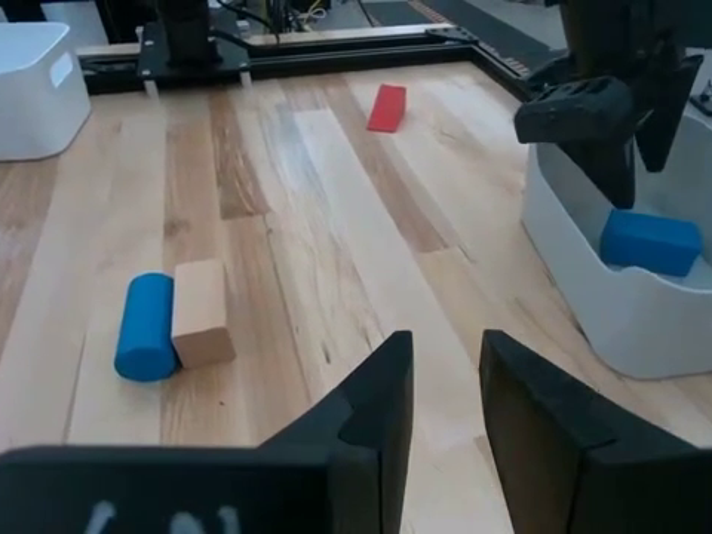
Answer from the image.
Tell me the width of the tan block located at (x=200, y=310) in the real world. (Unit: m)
0.031

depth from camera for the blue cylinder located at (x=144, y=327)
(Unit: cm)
26.4

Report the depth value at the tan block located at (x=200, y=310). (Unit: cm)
27.3

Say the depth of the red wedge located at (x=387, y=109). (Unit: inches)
20.5

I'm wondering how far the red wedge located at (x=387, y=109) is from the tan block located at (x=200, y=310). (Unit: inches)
13.0

